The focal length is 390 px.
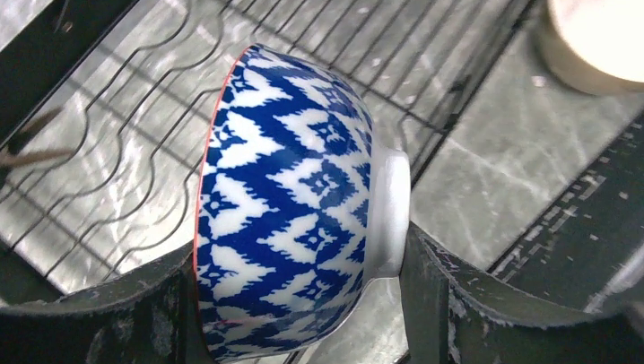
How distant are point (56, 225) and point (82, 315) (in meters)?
0.313

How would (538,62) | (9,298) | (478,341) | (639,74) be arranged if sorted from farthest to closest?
1. (538,62)
2. (9,298)
3. (639,74)
4. (478,341)

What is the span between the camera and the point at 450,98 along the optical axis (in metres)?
0.313

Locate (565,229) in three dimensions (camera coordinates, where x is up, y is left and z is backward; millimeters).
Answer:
(-36, -181, -280)

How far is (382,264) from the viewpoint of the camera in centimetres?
12.8

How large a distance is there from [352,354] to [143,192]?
0.205 meters

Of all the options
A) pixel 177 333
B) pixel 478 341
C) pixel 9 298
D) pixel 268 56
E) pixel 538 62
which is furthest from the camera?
pixel 538 62

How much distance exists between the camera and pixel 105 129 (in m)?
0.331

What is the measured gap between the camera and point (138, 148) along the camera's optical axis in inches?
12.79

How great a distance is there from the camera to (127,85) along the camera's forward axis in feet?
1.116

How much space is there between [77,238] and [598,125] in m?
0.423

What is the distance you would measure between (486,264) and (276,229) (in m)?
0.233

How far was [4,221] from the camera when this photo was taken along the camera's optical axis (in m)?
0.319

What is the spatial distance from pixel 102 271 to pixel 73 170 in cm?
8.9

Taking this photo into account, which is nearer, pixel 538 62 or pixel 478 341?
pixel 478 341

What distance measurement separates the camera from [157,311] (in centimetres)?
7.9

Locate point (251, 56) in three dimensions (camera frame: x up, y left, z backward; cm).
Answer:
(3.6, 2.0, -11.3)

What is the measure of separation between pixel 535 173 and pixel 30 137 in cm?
41.5

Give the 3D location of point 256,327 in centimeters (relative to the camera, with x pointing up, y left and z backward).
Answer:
(-3.9, 1.8, -10.4)

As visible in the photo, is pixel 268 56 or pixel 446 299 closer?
pixel 446 299

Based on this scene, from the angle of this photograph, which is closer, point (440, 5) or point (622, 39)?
point (622, 39)

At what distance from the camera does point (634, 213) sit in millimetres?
278

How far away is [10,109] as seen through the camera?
0.299m
